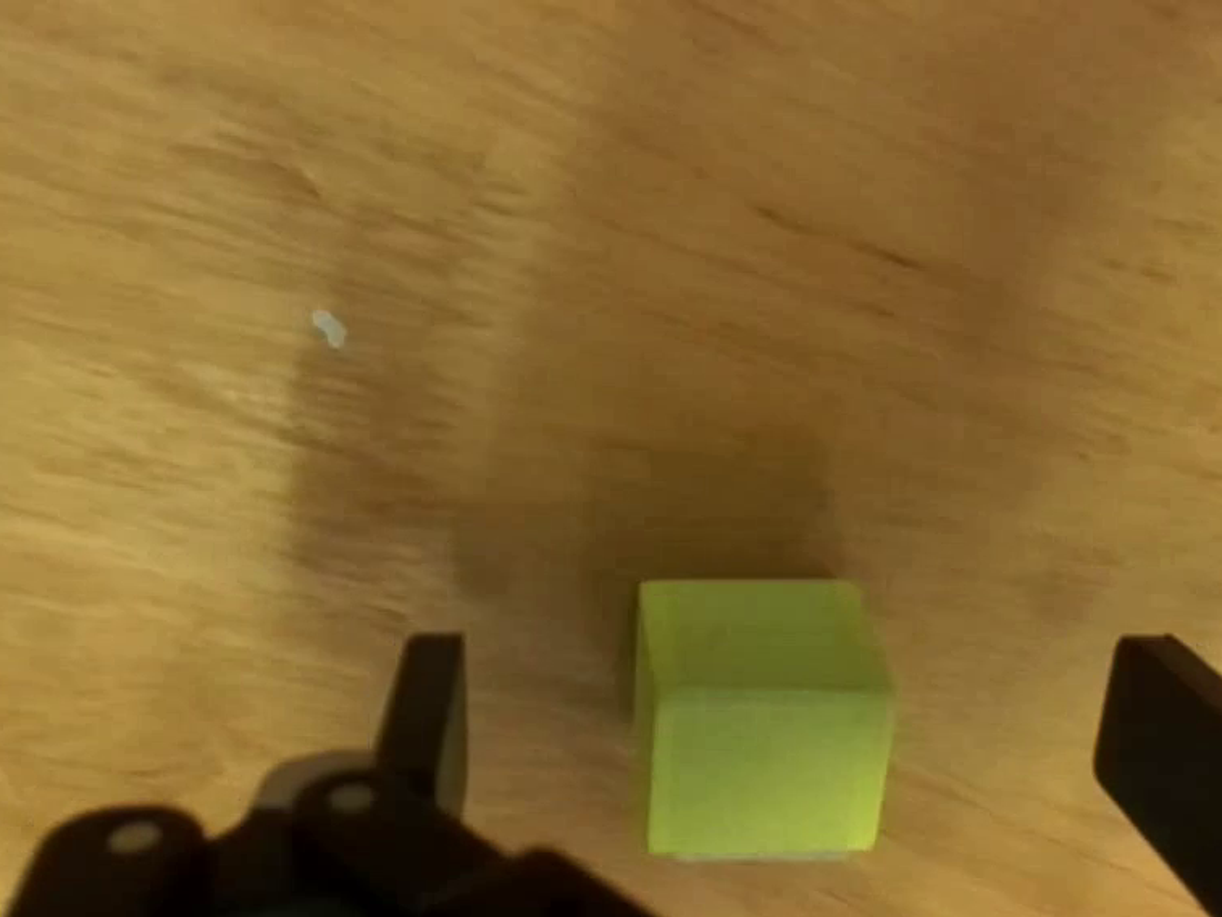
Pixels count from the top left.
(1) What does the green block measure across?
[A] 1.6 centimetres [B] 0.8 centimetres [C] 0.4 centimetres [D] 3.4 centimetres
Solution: [D]
